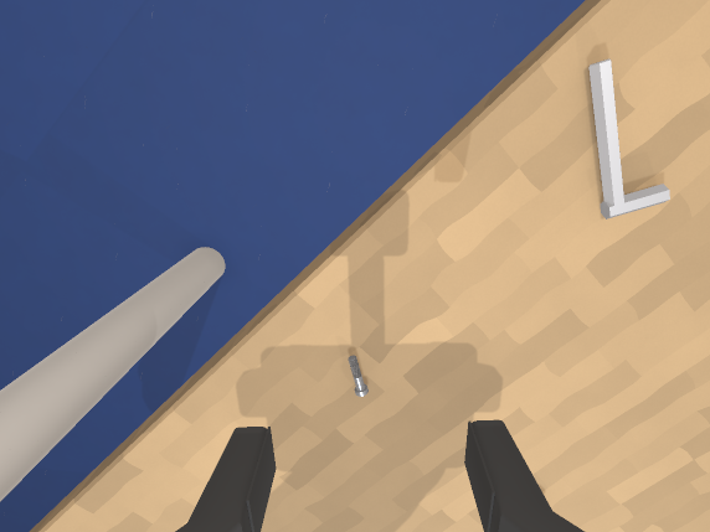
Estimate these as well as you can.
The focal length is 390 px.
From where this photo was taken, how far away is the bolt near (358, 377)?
17.9 centimetres, roughly.
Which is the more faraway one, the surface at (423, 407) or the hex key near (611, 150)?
The surface at (423, 407) sits farther back.
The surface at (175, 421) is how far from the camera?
Around 19.7 centimetres.
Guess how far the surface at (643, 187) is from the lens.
Around 15.1 centimetres.
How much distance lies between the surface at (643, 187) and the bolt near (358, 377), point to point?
That's roughly 14.2 centimetres.
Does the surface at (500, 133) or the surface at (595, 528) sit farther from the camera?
The more distant is the surface at (595, 528).
